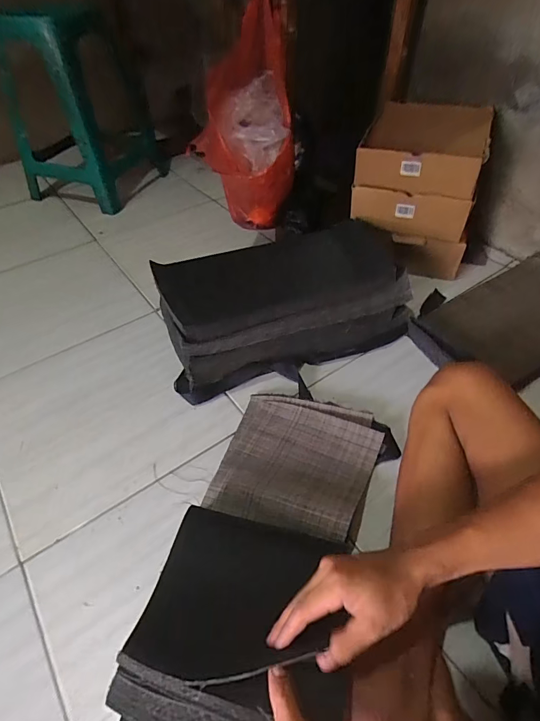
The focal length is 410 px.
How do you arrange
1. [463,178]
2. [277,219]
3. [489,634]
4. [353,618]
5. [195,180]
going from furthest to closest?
1. [195,180]
2. [277,219]
3. [463,178]
4. [489,634]
5. [353,618]

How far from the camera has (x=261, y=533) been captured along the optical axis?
1.830ft

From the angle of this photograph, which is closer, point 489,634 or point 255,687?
point 255,687

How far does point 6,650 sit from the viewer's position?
520 mm

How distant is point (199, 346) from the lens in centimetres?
76.1

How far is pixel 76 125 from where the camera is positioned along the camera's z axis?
51.71 inches

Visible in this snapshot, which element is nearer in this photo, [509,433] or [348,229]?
[509,433]

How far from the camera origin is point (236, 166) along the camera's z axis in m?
0.795

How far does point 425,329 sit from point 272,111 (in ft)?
1.805

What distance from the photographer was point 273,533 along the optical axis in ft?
1.831

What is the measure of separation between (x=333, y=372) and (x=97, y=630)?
57.0cm

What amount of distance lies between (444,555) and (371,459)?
30.6 centimetres

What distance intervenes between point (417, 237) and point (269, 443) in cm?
62.9

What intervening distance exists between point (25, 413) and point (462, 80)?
1242 millimetres

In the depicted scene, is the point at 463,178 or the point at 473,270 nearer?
the point at 463,178

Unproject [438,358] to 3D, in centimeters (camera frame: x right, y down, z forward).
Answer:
(35.7, -0.4, 86.0)

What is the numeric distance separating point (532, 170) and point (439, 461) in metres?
0.975

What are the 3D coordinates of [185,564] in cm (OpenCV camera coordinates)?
(-10.5, 25.4, 50.8)

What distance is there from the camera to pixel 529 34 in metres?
0.850

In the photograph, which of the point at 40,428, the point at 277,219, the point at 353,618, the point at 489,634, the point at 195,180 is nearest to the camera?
the point at 353,618

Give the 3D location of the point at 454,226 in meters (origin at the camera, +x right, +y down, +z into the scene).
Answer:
(0.436, -0.317, 0.963)

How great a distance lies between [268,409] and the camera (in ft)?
2.479

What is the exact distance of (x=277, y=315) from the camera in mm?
792
